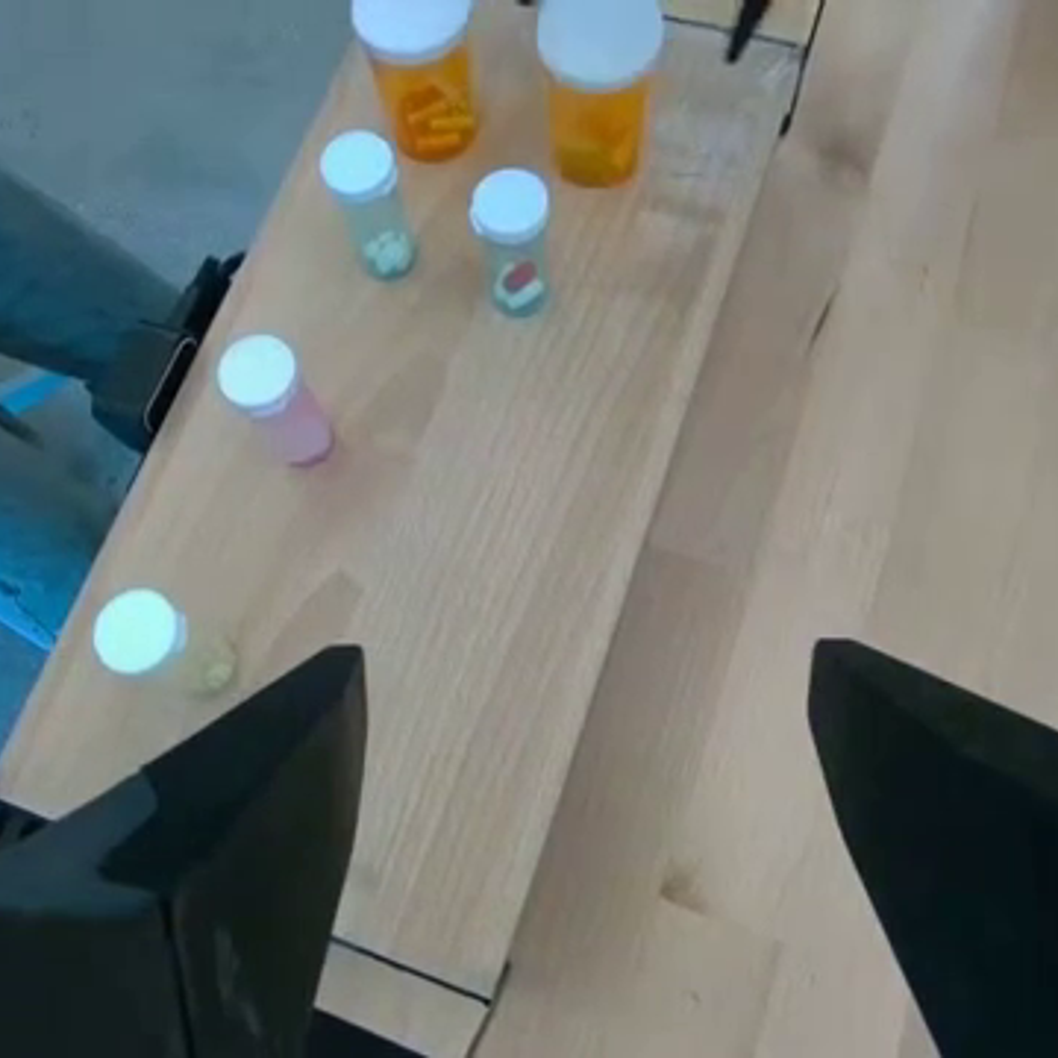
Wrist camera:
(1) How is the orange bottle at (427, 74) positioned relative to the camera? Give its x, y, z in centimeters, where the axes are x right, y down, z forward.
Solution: (-3.4, -17.2, 36.4)
